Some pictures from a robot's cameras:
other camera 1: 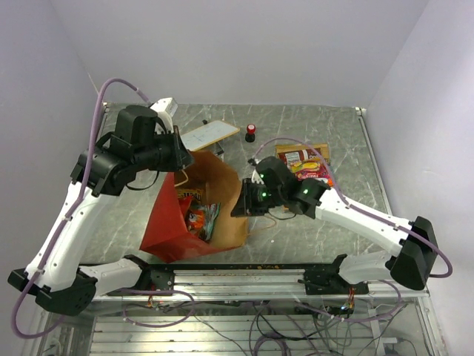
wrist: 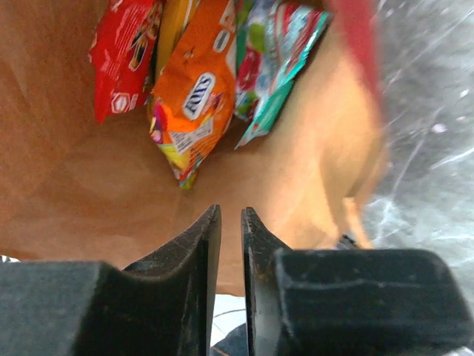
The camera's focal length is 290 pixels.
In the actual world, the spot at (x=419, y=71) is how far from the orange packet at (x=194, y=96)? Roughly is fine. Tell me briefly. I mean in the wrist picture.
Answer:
Roughly 0.17 metres in a straight line.
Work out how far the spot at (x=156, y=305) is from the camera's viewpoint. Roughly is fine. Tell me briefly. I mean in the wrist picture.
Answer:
I'd estimate 0.05 metres.
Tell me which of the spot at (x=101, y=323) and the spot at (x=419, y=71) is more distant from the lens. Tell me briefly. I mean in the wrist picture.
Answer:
The spot at (x=419, y=71) is the farther one.
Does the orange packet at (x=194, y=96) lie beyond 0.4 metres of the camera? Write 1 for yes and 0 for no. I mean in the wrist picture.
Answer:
0
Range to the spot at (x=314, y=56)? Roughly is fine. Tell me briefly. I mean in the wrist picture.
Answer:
I'd estimate 0.21 metres.
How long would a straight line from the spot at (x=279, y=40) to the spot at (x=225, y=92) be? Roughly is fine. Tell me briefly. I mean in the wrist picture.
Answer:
Around 0.06 metres, point to point.
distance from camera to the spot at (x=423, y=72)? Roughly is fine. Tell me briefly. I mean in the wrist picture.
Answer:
The camera is 0.22 metres from the spot at (x=423, y=72).
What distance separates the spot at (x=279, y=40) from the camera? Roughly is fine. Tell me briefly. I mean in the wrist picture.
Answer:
Close to 0.22 metres.
